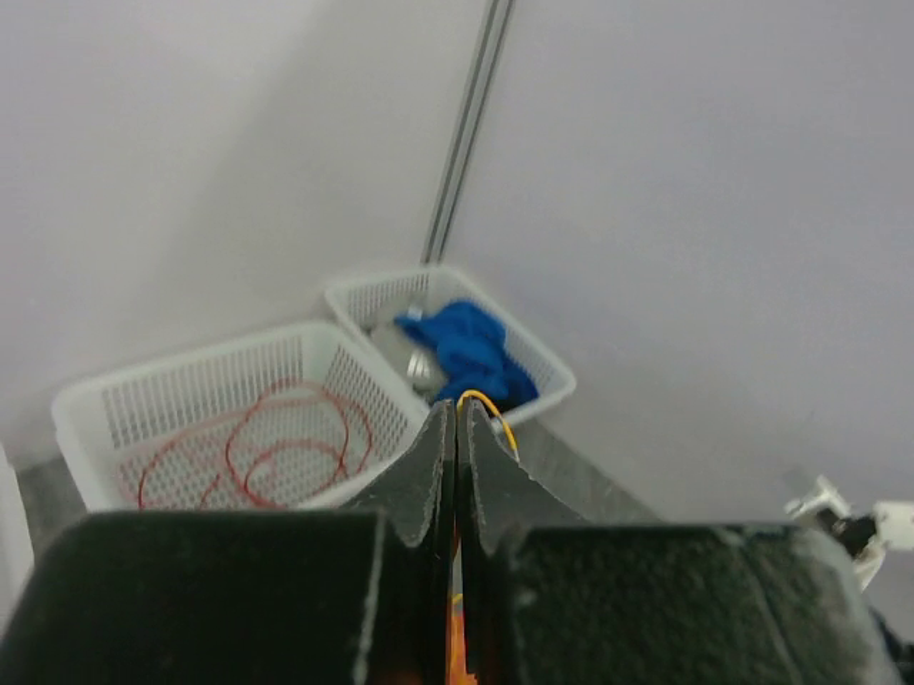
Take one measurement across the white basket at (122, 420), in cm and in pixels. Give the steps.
Physical size: about 36.0 cm
Opposite edges: (72, 474), (402, 388)
Size in pixels = sqrt((402 - 72)^2 + (474 - 388)^2) = 341 px
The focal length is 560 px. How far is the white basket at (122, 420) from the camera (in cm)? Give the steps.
Depth = focal length * physical size / size in pixels = 560 * 36.0 / 341 = 59.1 cm
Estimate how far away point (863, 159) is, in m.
0.566
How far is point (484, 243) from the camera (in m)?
0.932
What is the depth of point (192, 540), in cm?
3.3
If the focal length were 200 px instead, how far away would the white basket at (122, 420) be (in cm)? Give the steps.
Depth = focal length * physical size / size in pixels = 200 * 36.0 / 341 = 21.1 cm
